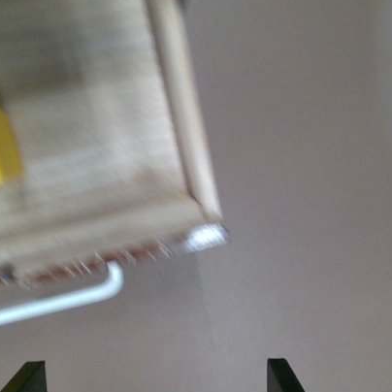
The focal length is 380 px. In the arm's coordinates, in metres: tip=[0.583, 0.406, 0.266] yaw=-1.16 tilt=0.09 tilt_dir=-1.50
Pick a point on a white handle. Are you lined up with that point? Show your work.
White handle: pixel (15, 309)
Spot straight below the gripper: (150, 248)
Error right in the picture ≈ -0.153 m
Error up in the picture ≈ -0.065 m
Picture right, in the arm's axes = (cos(yaw), sin(yaw)) = (cos(-1.16), sin(-1.16)) = (0.399, -0.917)
Picture up, in the arm's axes = (-sin(yaw), cos(yaw)) = (0.917, 0.399)
Move = error right * picture right + error up * picture up = -0.153 * (0.399, -0.917) + (-0.065) * (0.917, 0.399) = (-0.121, 0.114) m
Goal = tip + move = (0.583, 0.406) + (-0.121, 0.114) = (0.462, 0.520) m
Distance to move = sqrt((-0.121)^2 + 0.114^2) = 0.166 m
Lined up (within 0.02 m)? 0.166 >= 0.02, so no
